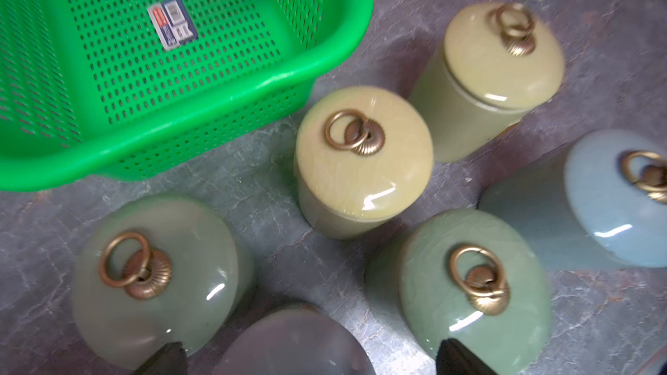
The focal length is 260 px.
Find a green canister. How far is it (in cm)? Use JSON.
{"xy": [462, 292], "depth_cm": 12.6}
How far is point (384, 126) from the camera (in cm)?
14.6
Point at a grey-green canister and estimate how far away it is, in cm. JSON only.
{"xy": [158, 281], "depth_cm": 11.8}
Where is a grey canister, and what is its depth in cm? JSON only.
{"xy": [292, 370], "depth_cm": 10.2}
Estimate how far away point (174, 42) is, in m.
0.259
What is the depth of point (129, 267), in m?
0.119
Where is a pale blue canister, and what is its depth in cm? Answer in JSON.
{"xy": [605, 203], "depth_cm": 14.6}
